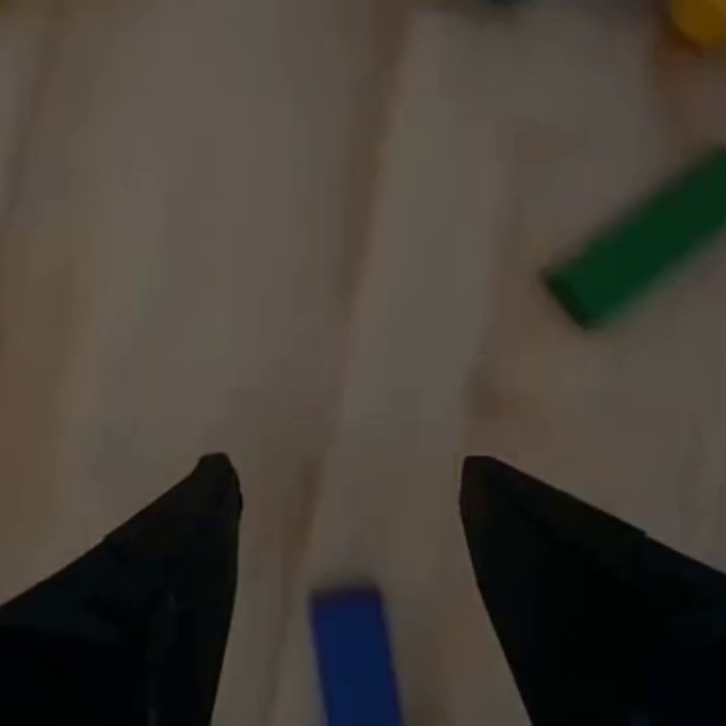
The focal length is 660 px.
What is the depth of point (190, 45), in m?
0.248
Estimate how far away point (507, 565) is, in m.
0.087
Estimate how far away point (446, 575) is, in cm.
23.0
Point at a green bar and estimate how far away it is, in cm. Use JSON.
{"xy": [654, 234], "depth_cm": 22.2}
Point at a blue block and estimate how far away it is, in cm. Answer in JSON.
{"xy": [353, 656], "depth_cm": 21.2}
